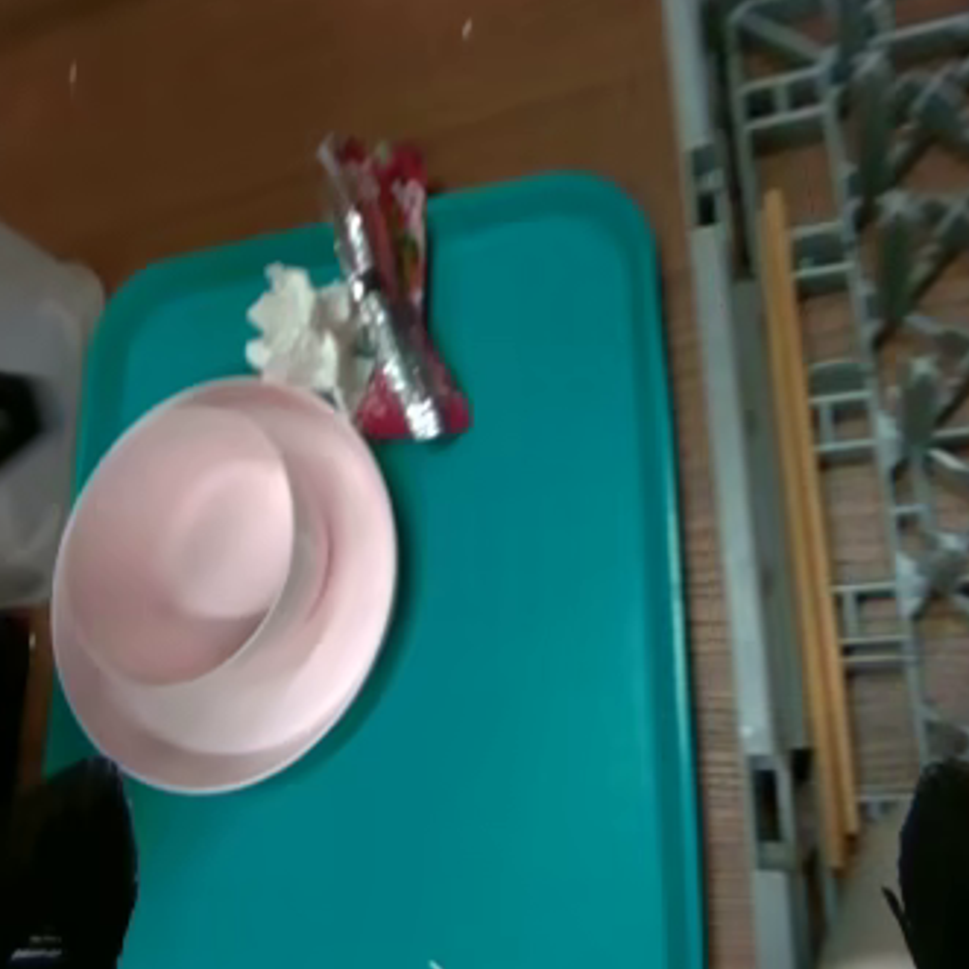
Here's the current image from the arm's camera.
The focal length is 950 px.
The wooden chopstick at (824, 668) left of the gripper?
no
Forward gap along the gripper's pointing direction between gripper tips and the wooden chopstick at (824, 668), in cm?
19.4
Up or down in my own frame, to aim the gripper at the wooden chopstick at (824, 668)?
down
